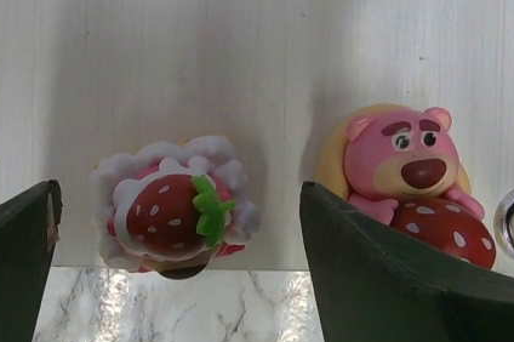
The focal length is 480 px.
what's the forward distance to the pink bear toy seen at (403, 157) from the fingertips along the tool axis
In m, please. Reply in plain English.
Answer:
Only counting the approach direction, the pink bear toy seen at (403, 157) is forward of the fingertip plane by 0.008 m.
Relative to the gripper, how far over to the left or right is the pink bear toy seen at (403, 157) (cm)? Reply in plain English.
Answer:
The lateral move that lines the hand up with the pink bear toy seen at (403, 157) is 7.0 cm to the right.
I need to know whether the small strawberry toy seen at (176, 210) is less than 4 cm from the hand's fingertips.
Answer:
yep
